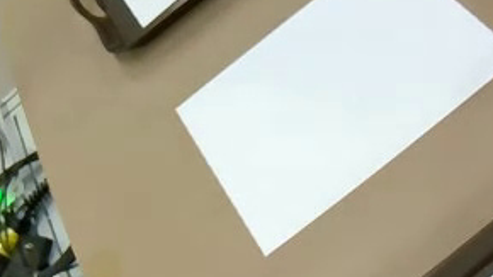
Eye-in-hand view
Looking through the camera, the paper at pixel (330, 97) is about 59.2 centimeters away.
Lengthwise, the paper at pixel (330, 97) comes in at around 29.2 centimeters.
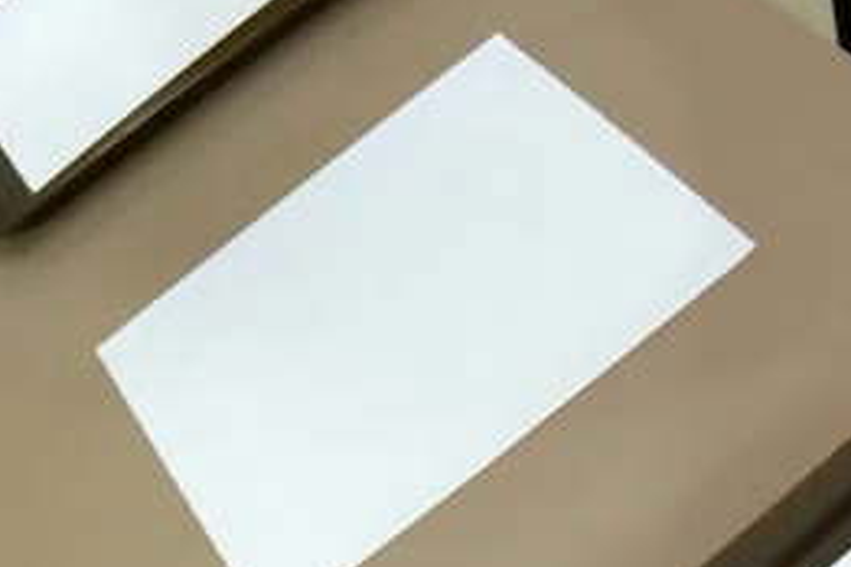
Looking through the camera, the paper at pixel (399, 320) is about 59.0 centimeters away.
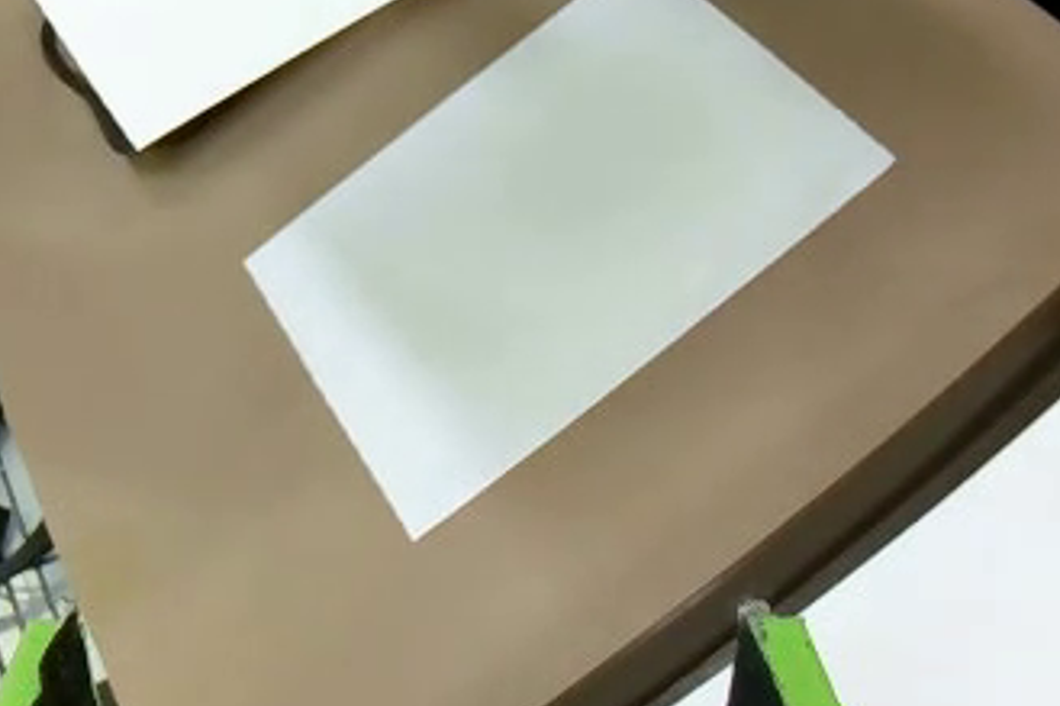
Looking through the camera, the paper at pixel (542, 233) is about 59.0 centimeters away.
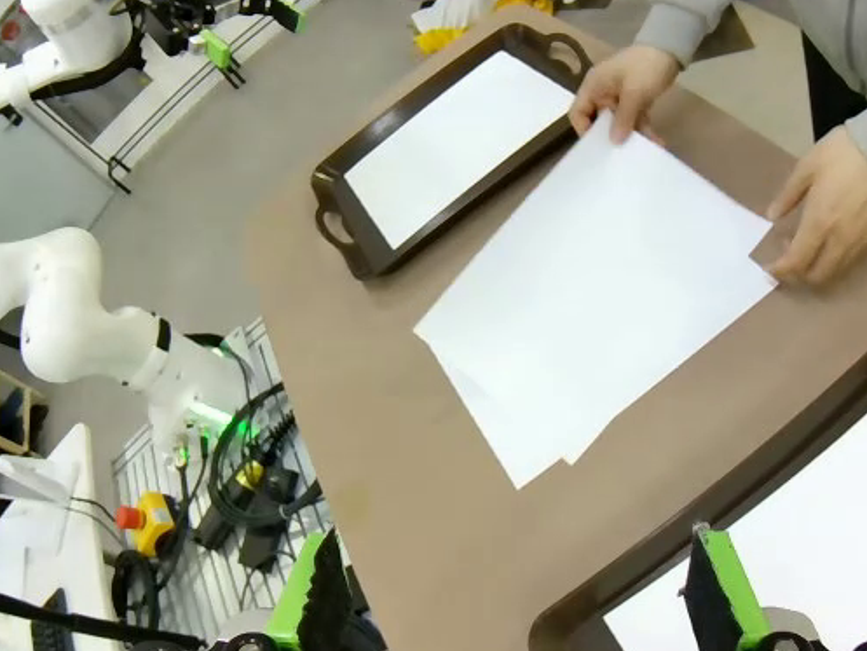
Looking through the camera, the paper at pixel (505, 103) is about 78.8 centimeters away.
